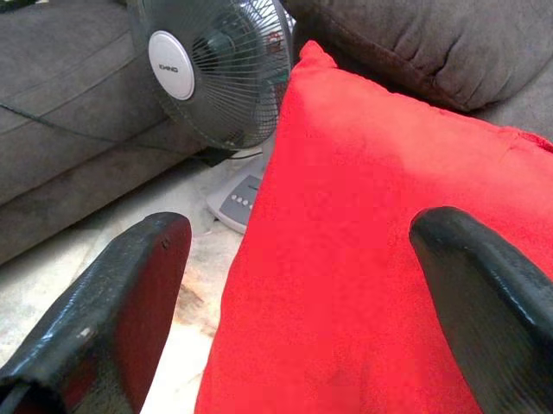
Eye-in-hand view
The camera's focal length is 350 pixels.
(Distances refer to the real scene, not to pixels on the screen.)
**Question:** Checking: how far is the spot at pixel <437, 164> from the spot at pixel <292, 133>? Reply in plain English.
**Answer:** The vector from the spot at pixel <437, 164> to the spot at pixel <292, 133> has a length of 11.8cm.

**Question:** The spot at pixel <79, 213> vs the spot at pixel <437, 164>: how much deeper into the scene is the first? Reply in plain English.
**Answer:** Along the optical axis, the spot at pixel <79, 213> is offset behind the spot at pixel <437, 164> by 51.9cm.

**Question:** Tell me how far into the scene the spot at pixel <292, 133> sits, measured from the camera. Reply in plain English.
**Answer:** In camera coordinates, the spot at pixel <292, 133> has a depth of 28.3cm.

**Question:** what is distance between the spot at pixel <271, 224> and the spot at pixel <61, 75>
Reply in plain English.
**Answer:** The spot at pixel <271, 224> and the spot at pixel <61, 75> sit about 51.6cm from each other.

